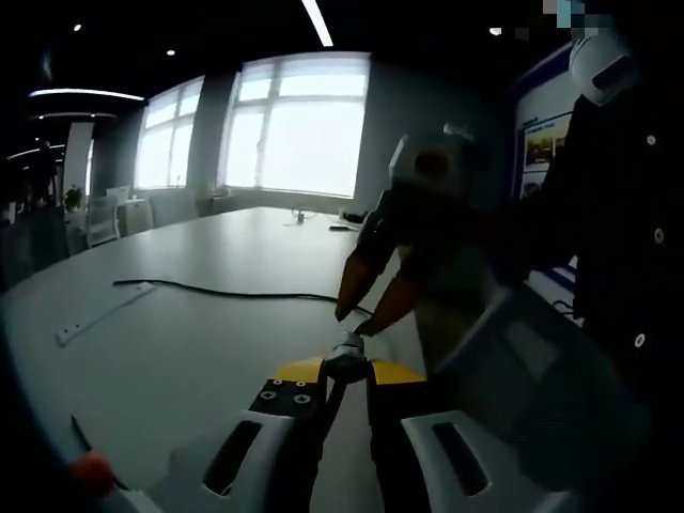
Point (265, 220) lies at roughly 132.0 cm from the camera.
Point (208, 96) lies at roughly 227.7 cm from the camera.
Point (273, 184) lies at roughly 254.7 cm from the camera.
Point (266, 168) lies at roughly 250.7 cm from the camera.
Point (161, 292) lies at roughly 37.6 cm from the camera.
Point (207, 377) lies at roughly 22.3 cm from the camera.
